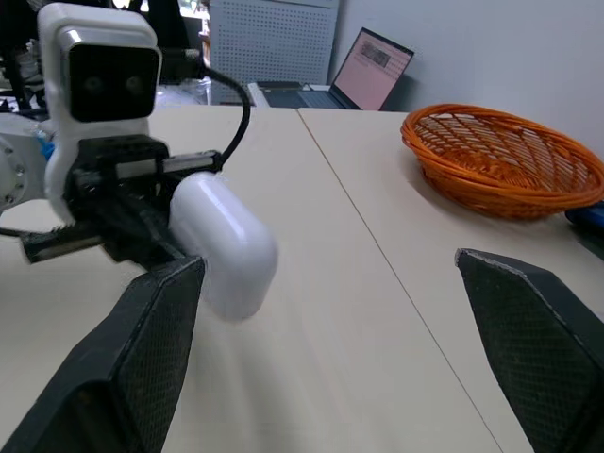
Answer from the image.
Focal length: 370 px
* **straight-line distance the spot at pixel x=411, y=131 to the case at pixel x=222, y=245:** 47.5 cm
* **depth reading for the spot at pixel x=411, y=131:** 53.3 cm
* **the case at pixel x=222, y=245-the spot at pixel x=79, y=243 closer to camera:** the case at pixel x=222, y=245
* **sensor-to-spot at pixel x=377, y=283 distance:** 37.3 cm
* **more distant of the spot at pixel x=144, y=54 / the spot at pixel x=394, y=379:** the spot at pixel x=394, y=379
